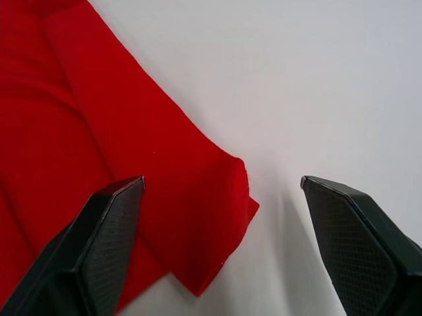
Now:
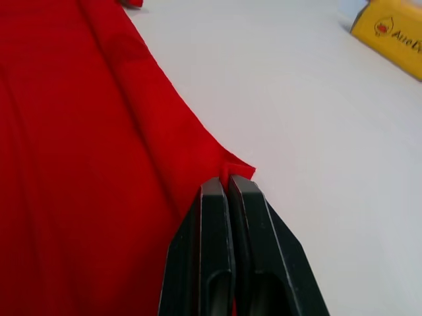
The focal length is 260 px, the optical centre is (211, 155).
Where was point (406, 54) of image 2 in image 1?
out of view
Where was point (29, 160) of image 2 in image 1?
out of view
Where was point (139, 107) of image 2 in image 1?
[77, 61]
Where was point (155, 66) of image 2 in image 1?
[90, 12]
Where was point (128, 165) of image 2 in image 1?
[78, 122]
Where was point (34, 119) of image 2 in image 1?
out of view
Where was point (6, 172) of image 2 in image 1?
out of view
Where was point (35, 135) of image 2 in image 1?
out of view
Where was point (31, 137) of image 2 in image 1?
out of view
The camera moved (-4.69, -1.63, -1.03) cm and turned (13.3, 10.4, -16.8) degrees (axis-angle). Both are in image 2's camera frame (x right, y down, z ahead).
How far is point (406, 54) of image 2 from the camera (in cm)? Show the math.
In image 1: out of view, so can't triangulate
Estimated depth ≈ 45.4 cm
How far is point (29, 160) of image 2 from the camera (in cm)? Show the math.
In image 1: out of view, so can't triangulate
Estimated depth ≈ 12.8 cm
